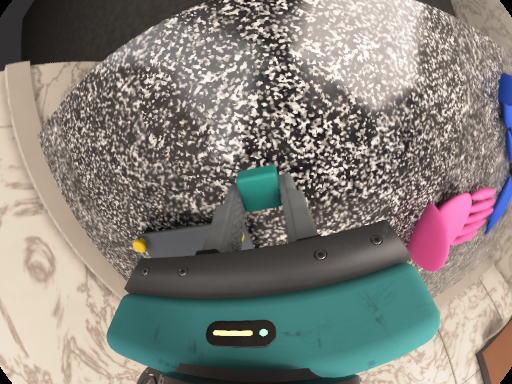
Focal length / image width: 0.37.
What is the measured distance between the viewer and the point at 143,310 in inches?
1.89

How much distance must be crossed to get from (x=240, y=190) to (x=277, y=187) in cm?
2.6

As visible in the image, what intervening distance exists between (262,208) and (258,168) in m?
0.030

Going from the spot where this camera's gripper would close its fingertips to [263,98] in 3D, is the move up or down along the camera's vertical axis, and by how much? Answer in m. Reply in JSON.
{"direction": "up", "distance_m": 0.114}

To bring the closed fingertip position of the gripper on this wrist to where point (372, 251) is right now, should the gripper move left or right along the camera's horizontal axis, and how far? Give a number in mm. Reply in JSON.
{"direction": "right", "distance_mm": 33}

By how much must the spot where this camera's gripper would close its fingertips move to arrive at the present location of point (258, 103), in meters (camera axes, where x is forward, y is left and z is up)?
(0.064, 0.001, 0.109)

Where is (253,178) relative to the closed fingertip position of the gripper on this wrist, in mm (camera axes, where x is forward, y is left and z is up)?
(-24, 6, 7)

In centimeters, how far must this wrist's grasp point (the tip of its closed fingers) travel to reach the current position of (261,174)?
2.6

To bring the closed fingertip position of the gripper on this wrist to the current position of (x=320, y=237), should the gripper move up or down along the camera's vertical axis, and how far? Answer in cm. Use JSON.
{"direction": "down", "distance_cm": 1.8}

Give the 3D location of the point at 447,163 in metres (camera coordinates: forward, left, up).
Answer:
(0.234, -0.391, 0.058)

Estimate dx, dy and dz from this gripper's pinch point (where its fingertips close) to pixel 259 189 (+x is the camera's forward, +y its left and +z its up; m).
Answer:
(-0.020, 0.002, 0.000)

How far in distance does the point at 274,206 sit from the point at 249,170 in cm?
3.3

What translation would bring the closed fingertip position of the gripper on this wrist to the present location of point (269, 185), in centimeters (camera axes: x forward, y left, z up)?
(-2.2, -0.5, 0.2)

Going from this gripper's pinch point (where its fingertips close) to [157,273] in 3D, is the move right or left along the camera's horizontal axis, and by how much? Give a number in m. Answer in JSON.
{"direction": "left", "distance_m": 0.045}

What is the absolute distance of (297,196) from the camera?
0.365ft

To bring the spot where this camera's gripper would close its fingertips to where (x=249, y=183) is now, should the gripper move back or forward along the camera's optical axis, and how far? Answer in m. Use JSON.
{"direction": "back", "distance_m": 0.023}

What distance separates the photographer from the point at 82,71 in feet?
1.368

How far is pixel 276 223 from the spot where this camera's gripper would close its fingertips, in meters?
0.169

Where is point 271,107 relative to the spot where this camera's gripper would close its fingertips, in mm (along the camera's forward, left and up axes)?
(66, -15, 104)

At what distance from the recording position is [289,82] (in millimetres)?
201
